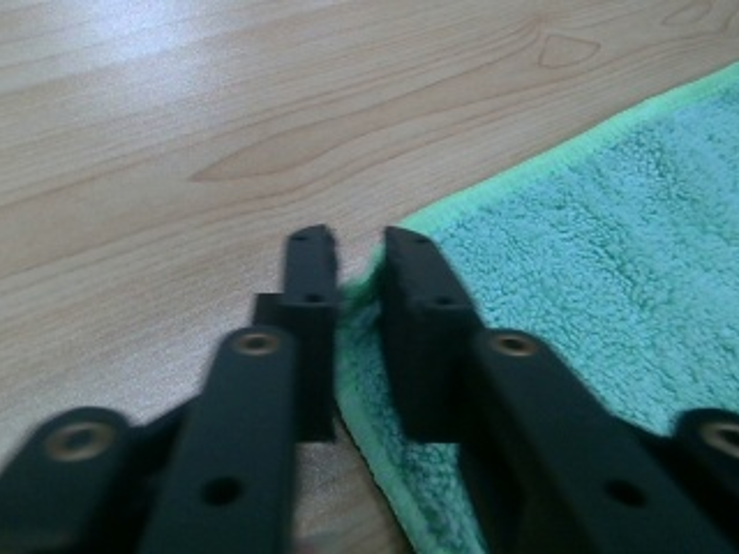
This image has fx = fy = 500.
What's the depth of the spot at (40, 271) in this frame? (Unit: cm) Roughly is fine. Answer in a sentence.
The spot at (40, 271) lies at roughly 10 cm from the camera.

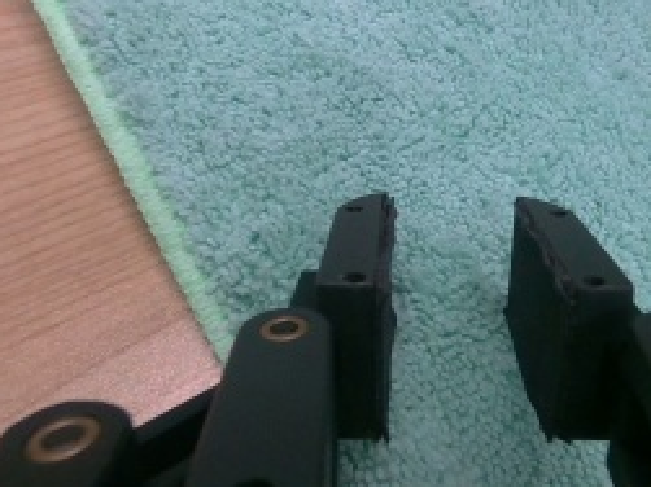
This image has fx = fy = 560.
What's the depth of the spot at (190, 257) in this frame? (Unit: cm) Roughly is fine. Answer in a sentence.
The spot at (190, 257) lies at roughly 11 cm from the camera.

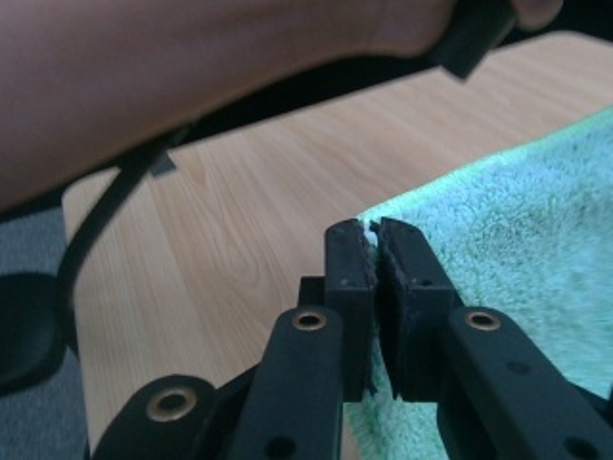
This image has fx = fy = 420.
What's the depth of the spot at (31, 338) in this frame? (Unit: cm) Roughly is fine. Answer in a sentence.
The spot at (31, 338) lies at roughly 26 cm from the camera.

